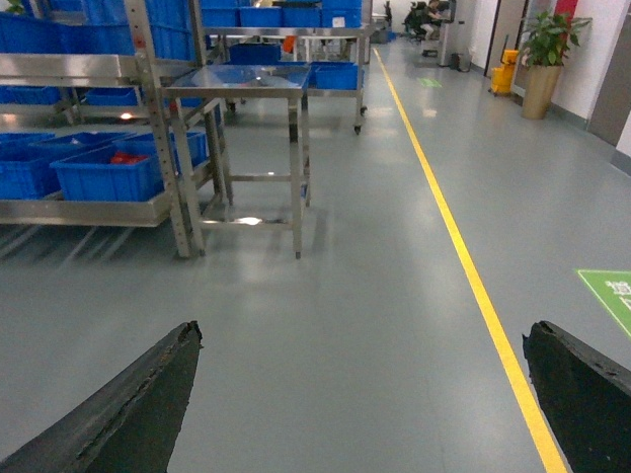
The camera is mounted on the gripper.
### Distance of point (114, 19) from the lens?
1.77 m

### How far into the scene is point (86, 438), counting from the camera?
0.06 m

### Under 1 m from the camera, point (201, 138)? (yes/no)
no

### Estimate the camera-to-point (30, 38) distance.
1.67 m

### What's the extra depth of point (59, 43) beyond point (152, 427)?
1.77 m

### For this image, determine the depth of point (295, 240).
1.90 m

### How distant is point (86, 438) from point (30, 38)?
2.13 m

